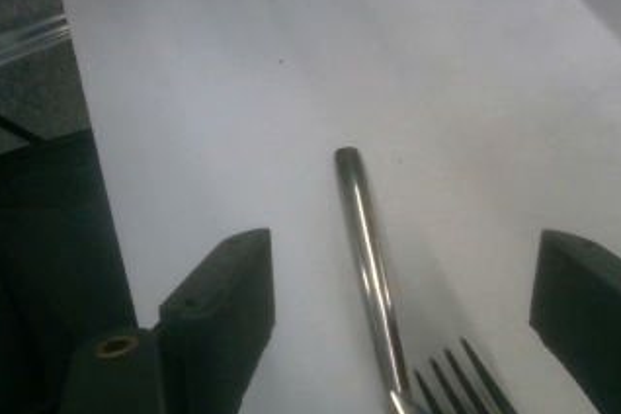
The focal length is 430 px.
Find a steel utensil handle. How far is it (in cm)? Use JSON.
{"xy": [354, 192], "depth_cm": 15.9}
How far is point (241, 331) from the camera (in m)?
0.081
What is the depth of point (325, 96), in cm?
17.5
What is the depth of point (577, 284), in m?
0.082
